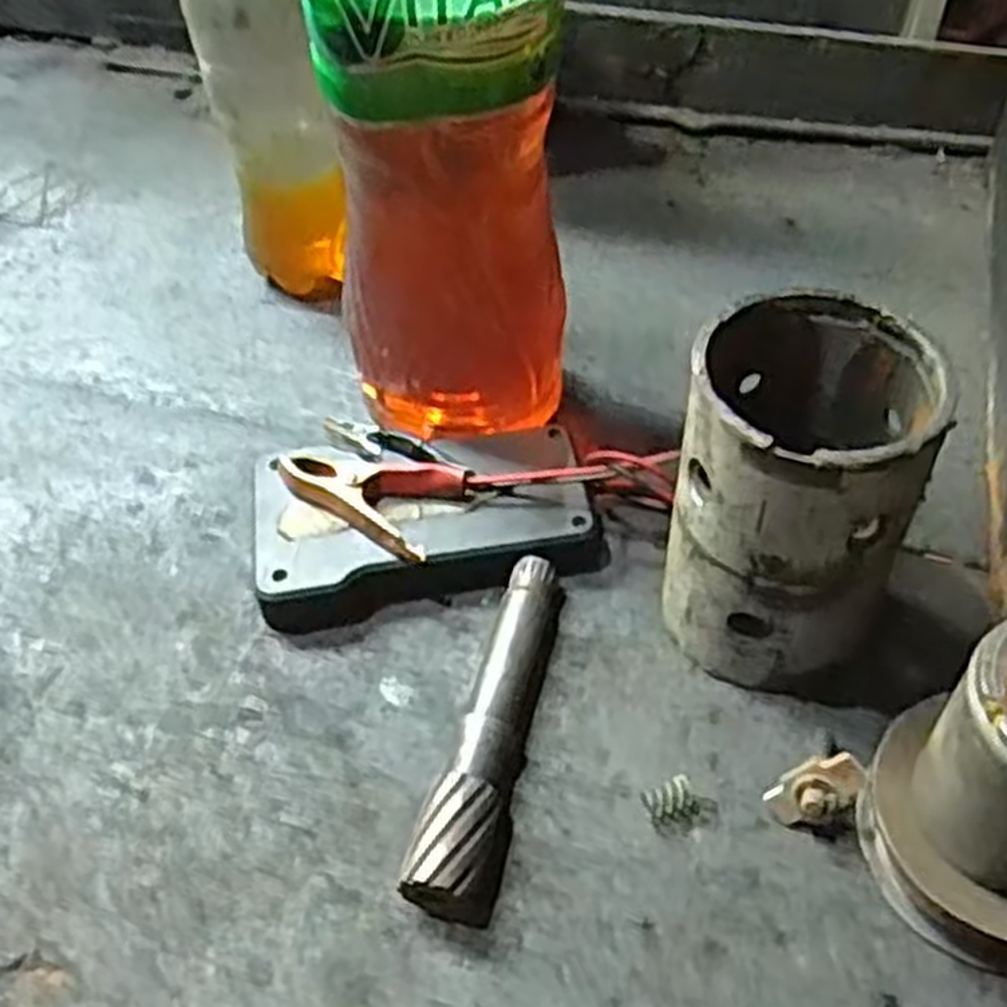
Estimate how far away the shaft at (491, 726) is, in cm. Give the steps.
Edges: (546, 559), (439, 917)
True size ≈ 11.4 cm
Size in the image = √((546 − 439)² + (917 − 559)²) = 374 px
Focal length ≈ 1060 px
Depth = focal length × true size ÷ size in the image = 1060 × 11.4 ÷ 374 = 32.3 cm
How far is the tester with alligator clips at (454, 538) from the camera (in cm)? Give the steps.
Edges: (254, 558), (588, 492)
True size ≈ 12.0 cm
Size in the image = √((588 − 254)² + (558 − 492)²) = 340 px
Depth = focal length × true size ÷ size in the image = 1060 × 12.0 ÷ 340 = 37.4 cm
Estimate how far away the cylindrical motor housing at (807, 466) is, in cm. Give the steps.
Edges: (795, 290), (792, 683)
True size ≈ 11.8 cm
Size in the image = √((795 − 792)² + (683 − 290)²) = 393 px
Depth = focal length × true size ÷ size in the image = 1060 × 11.8 ÷ 393 = 31.8 cm
